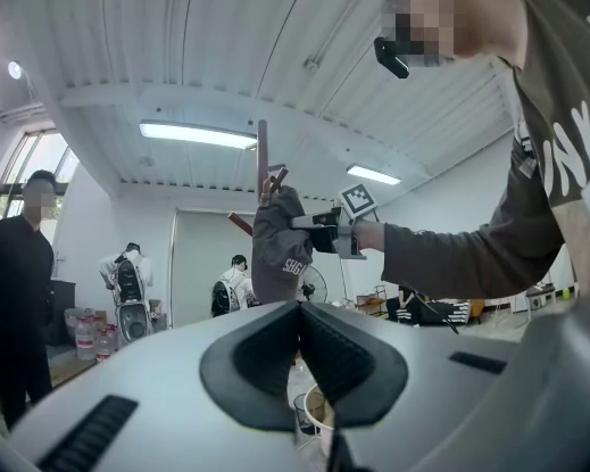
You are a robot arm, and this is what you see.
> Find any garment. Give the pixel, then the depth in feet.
(280, 249), 1 ft
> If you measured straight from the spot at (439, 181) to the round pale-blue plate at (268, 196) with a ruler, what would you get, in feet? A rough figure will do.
no round pale-blue plate in view
